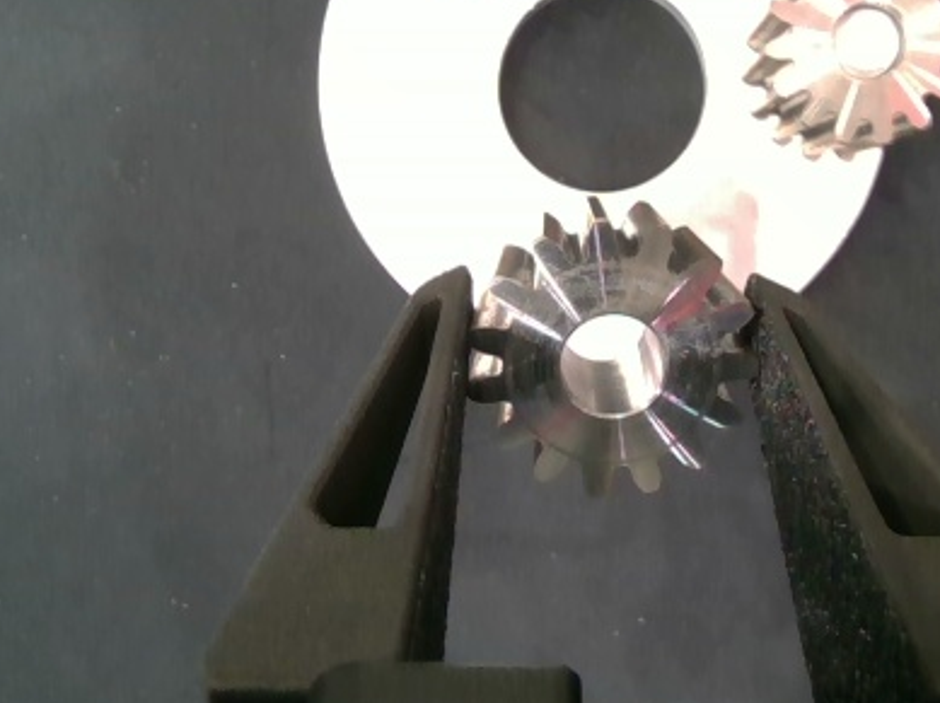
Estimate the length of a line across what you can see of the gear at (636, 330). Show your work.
Physical size ≈ 3.8 cm
Edges: (516, 428), (720, 262)
Apparent size = √((720 - 516)² + (428 - 262)²) = 263 px
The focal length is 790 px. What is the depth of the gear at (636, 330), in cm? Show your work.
Depth = focal length · physical size / apparent size = 790 · 3.8 / 263 = 11.4 cm
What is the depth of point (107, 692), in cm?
21.6
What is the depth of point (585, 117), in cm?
19.5
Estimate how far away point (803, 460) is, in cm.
9.5
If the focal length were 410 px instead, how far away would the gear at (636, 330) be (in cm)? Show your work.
Depth = focal length · physical size / apparent size = 410 · 3.8 / 263 = 5.9 cm
